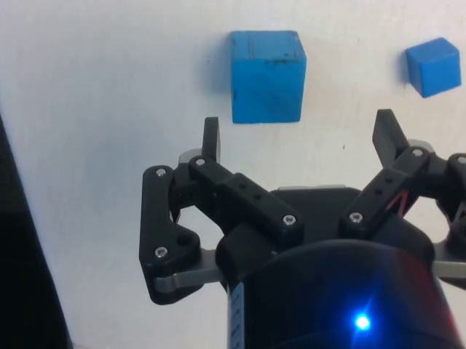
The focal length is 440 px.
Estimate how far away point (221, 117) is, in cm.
37.9
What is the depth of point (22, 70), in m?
0.353
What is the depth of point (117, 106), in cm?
37.3
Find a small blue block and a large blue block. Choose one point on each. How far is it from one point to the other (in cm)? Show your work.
Small blue block: pixel (432, 67), depth ~ 32.6 cm
Large blue block: pixel (266, 75), depth ~ 30.0 cm
Offset in the image plane ~ 12.3 cm
Depth offset = 32.6 - 30.0 = 2.6 cm
Distance = sqrt(offset in the image plane**2 + depth offset**2) = sqrt(12.3**2 + 2.6**2) = 12.6 cm
